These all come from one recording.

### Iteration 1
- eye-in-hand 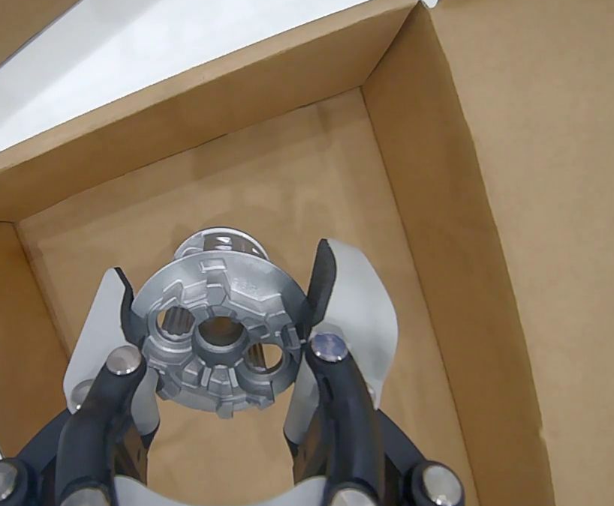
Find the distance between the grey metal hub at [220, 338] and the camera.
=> 113 mm
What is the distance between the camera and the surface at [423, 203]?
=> 174 mm
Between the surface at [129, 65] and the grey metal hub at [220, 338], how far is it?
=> 162 mm

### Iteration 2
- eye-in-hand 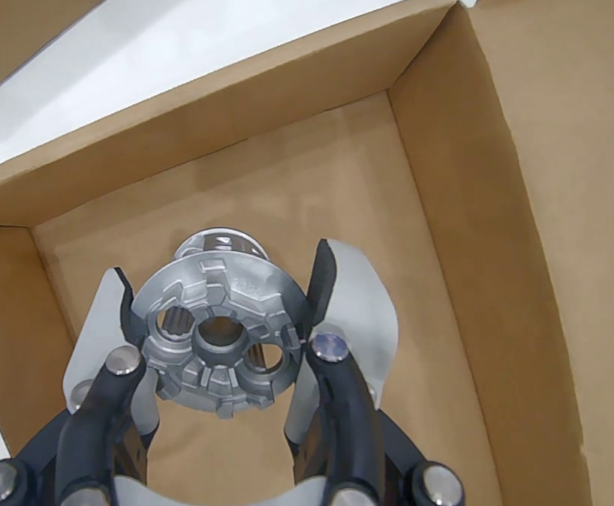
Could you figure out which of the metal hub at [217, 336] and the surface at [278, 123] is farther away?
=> the surface at [278, 123]
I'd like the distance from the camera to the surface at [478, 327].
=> 184 mm
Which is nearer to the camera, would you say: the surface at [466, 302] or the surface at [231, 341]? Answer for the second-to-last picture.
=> the surface at [231, 341]
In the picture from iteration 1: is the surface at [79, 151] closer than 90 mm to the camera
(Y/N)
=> N

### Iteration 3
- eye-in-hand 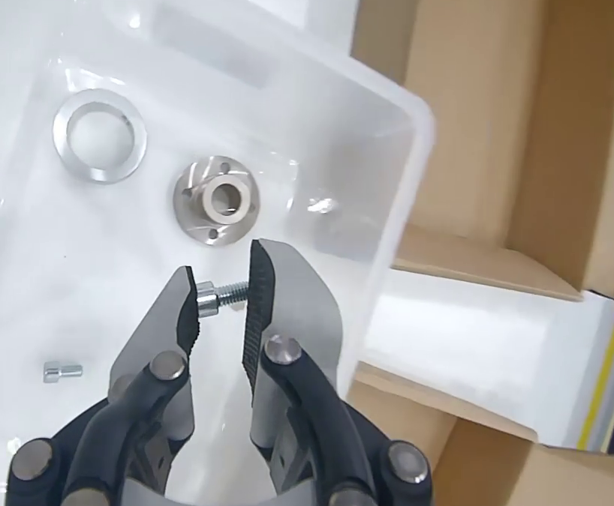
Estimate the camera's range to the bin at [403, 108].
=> 169 mm
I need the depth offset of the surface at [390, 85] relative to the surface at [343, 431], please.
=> 96 mm

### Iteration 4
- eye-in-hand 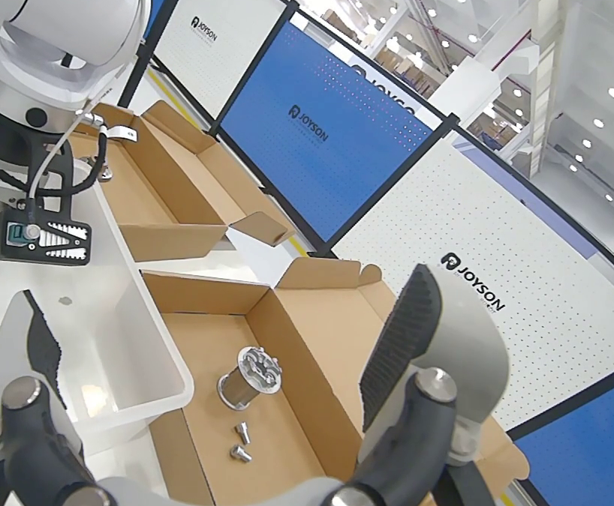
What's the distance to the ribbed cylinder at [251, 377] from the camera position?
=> 360 mm
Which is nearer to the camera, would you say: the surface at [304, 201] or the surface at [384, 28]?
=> the surface at [304, 201]
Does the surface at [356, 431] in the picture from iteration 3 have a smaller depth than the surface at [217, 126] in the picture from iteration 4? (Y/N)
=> Y
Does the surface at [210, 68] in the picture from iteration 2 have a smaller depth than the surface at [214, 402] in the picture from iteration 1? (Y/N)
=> N
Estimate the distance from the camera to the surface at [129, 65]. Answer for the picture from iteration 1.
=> 180 mm
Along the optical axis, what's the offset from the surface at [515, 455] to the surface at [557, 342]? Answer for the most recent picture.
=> 1332 mm
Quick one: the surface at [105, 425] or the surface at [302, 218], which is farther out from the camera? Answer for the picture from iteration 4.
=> the surface at [302, 218]
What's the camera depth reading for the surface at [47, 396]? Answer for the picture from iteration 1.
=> 165 mm
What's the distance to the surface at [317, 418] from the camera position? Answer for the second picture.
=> 79 mm
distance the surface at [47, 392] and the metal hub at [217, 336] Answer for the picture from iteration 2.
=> 112 mm
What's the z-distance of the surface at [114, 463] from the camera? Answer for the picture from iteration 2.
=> 62 mm
